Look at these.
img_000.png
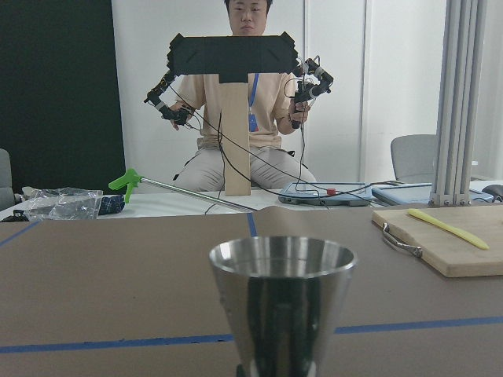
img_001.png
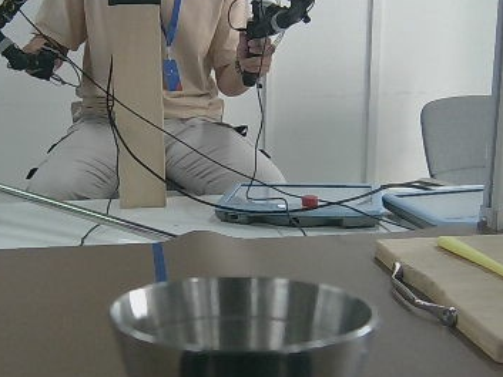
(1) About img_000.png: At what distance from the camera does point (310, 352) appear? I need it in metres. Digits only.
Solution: 0.20
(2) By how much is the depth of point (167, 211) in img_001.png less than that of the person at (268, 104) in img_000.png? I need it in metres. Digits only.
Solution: 0.49
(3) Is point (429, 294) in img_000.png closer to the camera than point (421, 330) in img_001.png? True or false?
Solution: True
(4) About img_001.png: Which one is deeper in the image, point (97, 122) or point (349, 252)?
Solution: point (97, 122)
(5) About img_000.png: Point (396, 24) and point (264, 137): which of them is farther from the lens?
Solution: point (396, 24)
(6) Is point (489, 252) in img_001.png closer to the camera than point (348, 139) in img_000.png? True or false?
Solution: True
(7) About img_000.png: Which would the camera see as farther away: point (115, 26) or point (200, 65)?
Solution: point (115, 26)
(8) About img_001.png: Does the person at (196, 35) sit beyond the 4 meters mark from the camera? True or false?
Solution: False
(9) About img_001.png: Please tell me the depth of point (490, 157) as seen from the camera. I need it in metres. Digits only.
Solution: 0.75
